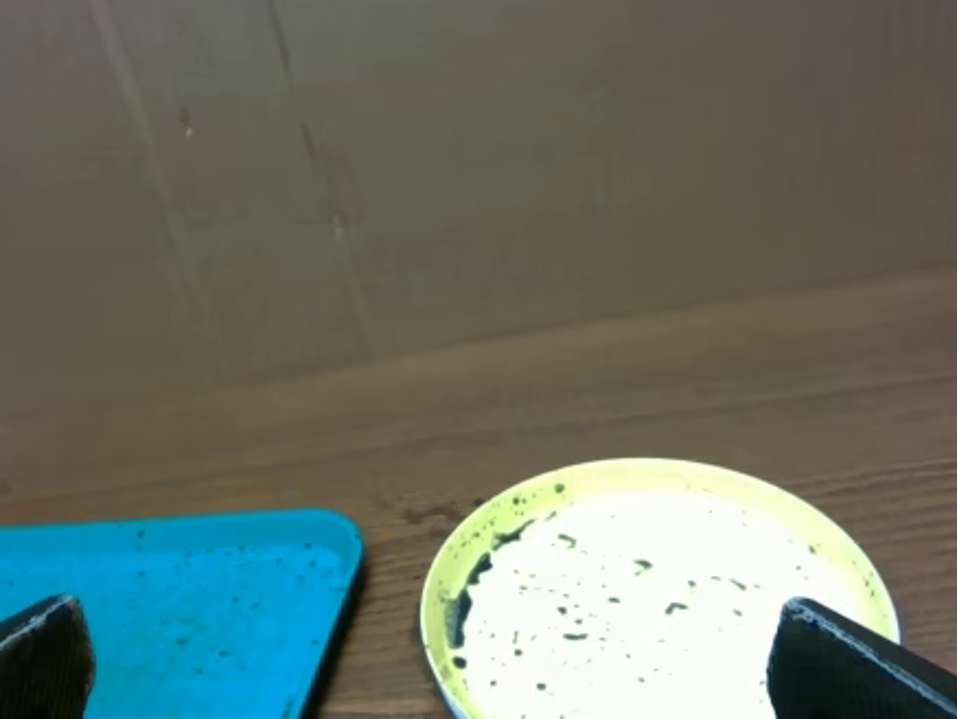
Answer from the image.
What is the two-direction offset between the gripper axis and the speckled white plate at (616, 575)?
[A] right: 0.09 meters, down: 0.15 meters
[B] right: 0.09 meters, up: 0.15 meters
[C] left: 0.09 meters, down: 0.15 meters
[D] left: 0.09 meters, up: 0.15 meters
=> [A]
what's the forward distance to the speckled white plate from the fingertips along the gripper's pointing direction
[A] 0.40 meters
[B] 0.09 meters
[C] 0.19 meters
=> [C]
